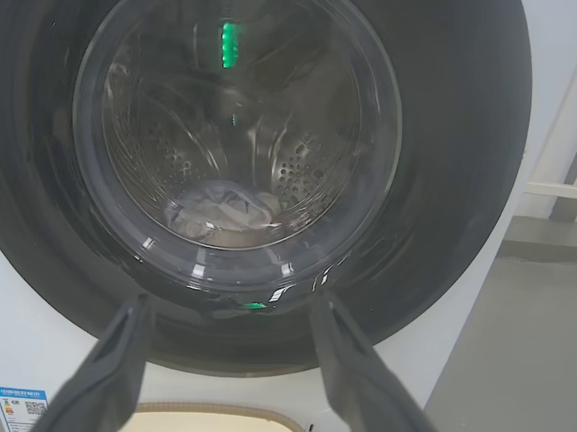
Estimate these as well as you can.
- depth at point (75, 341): 41.0 centimeters
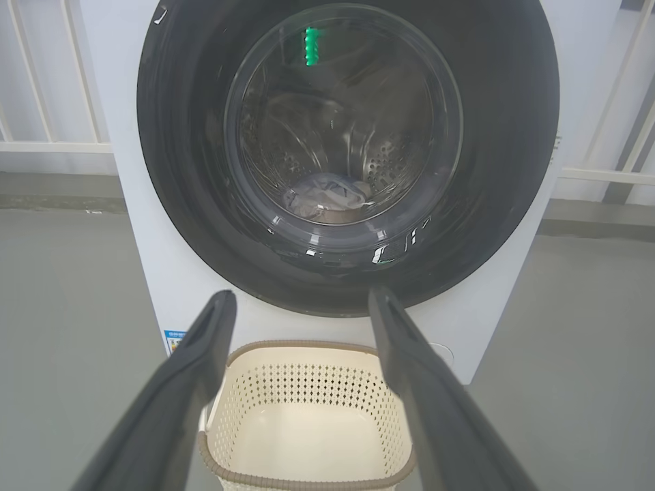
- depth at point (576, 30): 34.8 centimeters
